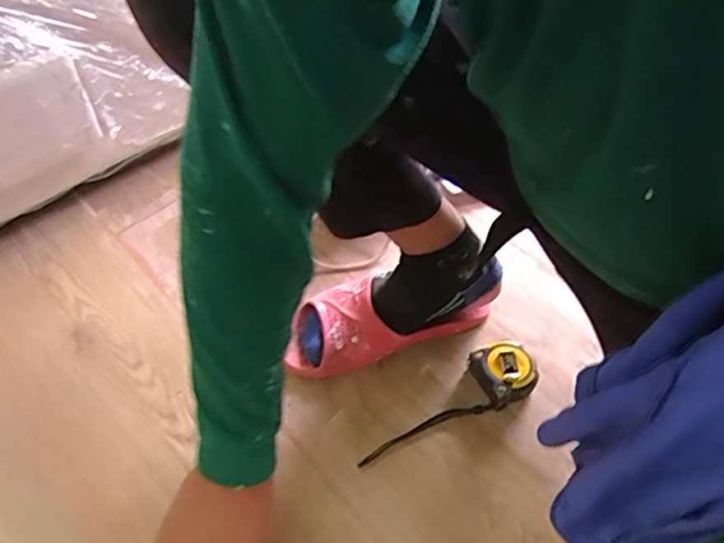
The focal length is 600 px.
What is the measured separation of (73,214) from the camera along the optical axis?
36.28 inches

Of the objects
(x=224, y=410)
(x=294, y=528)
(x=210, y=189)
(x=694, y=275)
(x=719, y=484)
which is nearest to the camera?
(x=719, y=484)

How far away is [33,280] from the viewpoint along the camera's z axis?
0.84m

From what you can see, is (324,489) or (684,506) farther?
(324,489)

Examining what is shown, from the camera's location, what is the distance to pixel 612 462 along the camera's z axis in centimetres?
31.1

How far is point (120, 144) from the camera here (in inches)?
34.96

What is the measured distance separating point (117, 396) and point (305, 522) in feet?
0.92

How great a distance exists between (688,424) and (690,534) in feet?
0.23

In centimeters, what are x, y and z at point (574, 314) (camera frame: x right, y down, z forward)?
(26.6, 5.4, 75.1)

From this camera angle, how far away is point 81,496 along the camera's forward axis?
639mm

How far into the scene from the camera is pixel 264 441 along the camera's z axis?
1.567 feet

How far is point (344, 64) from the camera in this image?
290 mm

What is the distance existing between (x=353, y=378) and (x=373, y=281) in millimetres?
121

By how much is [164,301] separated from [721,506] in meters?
0.69

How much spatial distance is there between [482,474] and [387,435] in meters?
0.11

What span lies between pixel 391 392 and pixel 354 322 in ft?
0.30

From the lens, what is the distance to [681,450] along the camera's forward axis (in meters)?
0.27

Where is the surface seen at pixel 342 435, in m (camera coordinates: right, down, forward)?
(-0.022, 0.183, 0.670)

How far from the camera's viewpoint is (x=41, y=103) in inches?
29.90

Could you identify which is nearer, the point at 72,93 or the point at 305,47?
the point at 305,47

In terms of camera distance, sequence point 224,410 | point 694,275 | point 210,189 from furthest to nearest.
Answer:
1. point 224,410
2. point 210,189
3. point 694,275

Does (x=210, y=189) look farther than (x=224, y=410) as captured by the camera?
No

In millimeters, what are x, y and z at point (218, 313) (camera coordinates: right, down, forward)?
(-100, 30, 419)
